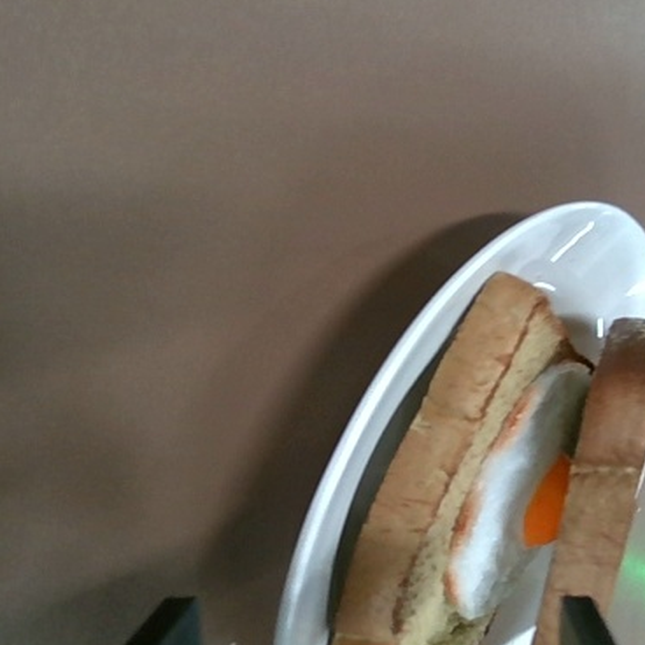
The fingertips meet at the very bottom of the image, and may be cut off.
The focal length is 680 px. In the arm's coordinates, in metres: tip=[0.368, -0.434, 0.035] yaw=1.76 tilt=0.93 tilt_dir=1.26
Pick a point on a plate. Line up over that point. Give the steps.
Plate: pixel (586, 255)
Spot straight below the gripper: (322, 577)
Offset right in the picture ≈ 0.118 m
Offset up in the picture ≈ 0.056 m
Picture right, in the arm's axes = (cos(yaw), sin(yaw)) = (cos(1.76), sin(1.76)) = (-0.188, 0.982)
Picture up, in the arm's axes = (-sin(yaw), cos(yaw)) = (-0.982, -0.188)
Move = offset right × picture right + offset up × picture up = 0.118 × (-0.188, 0.982) + 0.056 × (-0.982, -0.188) = (-0.077, 0.105) m
Goal = tip + move = (0.368, -0.434) + (-0.077, 0.105) = (0.291, -0.329) m
Distance to move = √((-0.077)² + 0.105²) = 0.130 m
Lined up already (within 0.02 m)? 0.130 ≥ 0.02, so no
